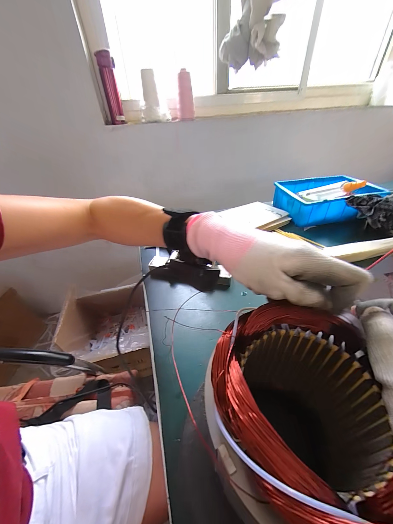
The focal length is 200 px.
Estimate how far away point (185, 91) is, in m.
0.820
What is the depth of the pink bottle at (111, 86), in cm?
76.7
